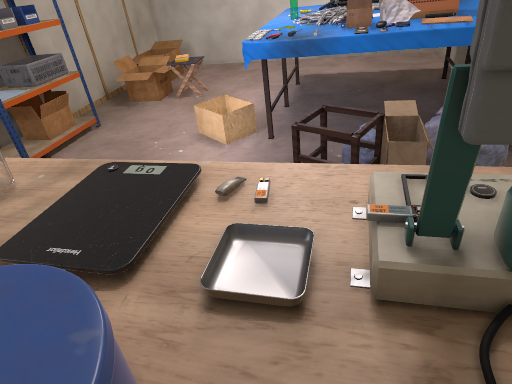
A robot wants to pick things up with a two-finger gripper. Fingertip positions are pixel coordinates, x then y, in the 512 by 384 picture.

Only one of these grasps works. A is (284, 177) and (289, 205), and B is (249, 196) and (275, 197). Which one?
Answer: B

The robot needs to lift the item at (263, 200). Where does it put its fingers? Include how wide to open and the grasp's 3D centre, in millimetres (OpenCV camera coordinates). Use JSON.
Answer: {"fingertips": [[248, 192], [278, 192]], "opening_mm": 39, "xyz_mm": [10, 1, 461]}

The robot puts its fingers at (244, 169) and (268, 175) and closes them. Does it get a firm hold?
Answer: No

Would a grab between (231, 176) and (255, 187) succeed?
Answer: No

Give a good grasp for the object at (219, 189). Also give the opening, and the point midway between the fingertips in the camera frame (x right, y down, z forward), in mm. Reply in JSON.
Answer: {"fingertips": [[213, 185], [250, 193]], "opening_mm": 60, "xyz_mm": [-33, -4, 475]}

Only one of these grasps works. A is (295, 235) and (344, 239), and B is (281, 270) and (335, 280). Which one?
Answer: B

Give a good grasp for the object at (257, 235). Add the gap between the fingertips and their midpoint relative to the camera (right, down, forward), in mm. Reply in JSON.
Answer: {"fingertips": [[205, 260], [233, 263]], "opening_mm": 29, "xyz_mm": [-37, 70, 357]}

